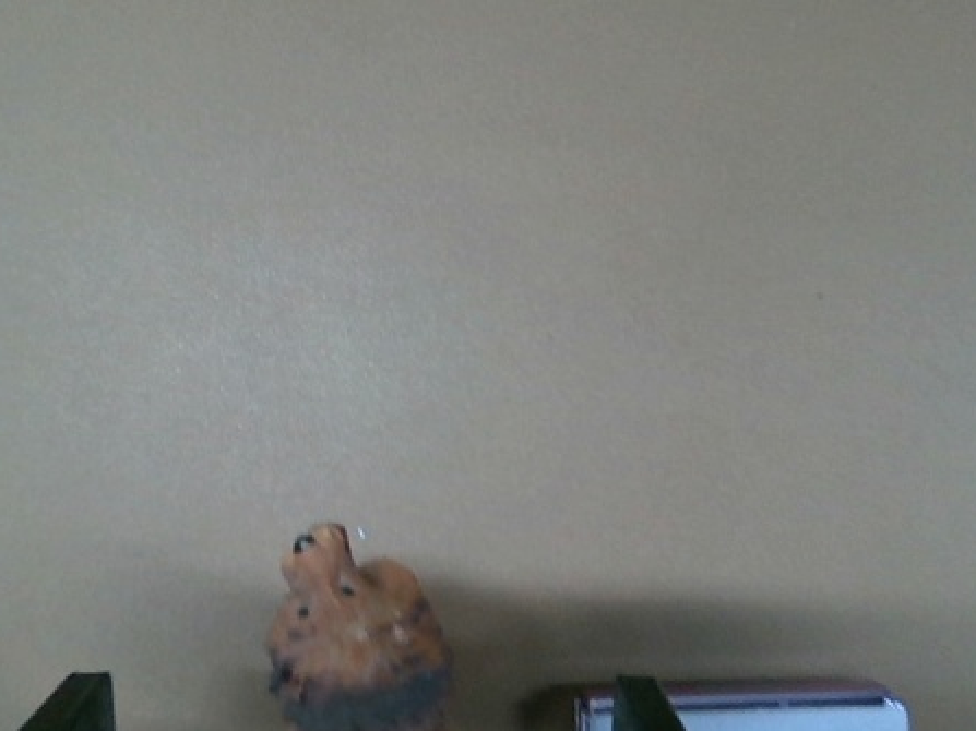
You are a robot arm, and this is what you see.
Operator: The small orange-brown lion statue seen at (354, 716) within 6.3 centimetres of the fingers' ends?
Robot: Yes.
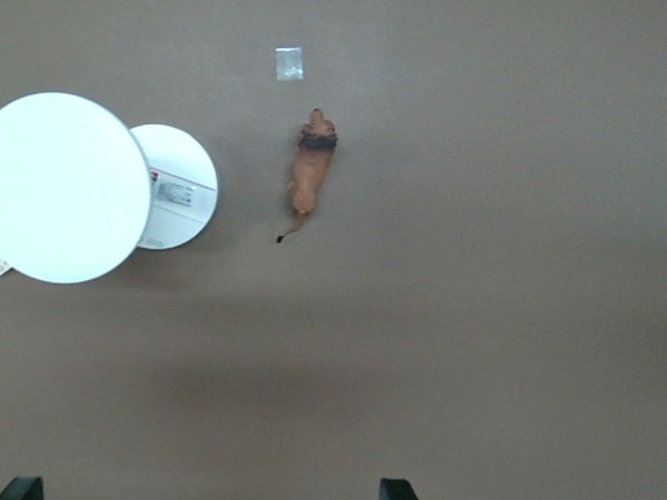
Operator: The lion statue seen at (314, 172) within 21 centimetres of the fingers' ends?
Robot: No.
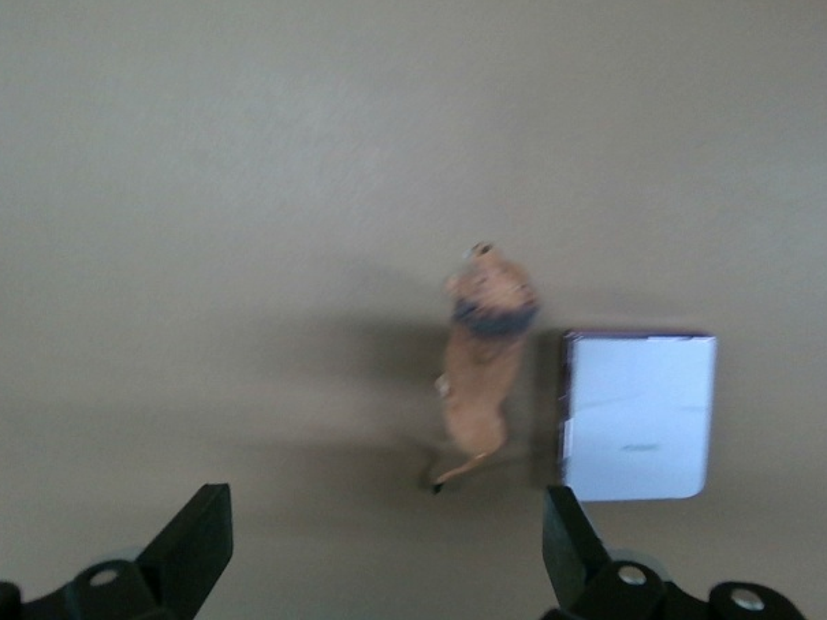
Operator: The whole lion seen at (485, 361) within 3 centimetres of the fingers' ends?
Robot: No.
